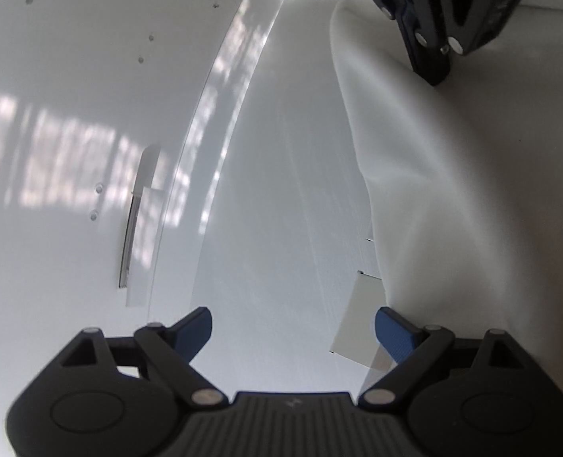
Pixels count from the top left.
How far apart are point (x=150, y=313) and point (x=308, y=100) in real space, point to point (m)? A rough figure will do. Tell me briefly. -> Measured point to point, point (x=150, y=313) and point (x=308, y=100) are 2.6 m apart.
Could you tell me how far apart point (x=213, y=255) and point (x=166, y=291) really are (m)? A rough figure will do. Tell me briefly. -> A straight line from point (x=213, y=255) to point (x=166, y=291) would be 0.6 m long.
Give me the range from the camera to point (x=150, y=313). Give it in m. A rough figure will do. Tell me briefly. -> In this image, the depth of point (x=150, y=313) is roughly 2.7 m.
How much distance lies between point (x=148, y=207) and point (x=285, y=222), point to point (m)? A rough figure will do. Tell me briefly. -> A straight line from point (x=148, y=207) to point (x=285, y=222) would be 1.2 m long.
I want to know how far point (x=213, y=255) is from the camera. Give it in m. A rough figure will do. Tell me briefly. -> Looking through the camera, point (x=213, y=255) is about 3.0 m away.
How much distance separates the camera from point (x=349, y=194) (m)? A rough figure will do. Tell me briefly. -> Along the camera's viewing axis, point (x=349, y=194) is 2.5 m out.
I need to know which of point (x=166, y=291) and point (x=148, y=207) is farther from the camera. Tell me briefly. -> Between point (x=166, y=291) and point (x=148, y=207), the one lying at greater depth is point (x=166, y=291).
